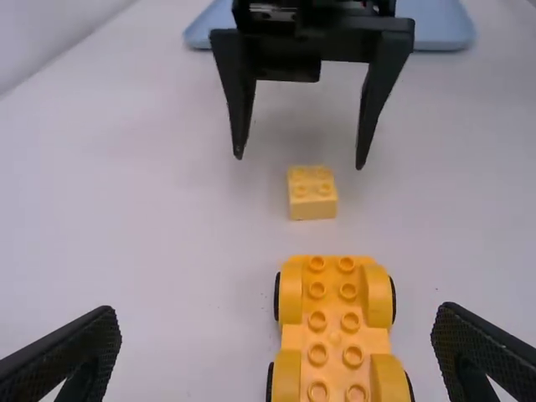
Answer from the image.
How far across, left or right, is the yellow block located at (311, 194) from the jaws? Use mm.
right 25mm
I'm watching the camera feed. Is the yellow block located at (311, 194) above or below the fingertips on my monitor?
above
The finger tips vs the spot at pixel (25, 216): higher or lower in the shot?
lower
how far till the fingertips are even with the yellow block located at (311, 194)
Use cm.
13.7cm
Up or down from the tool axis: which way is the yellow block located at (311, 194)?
down
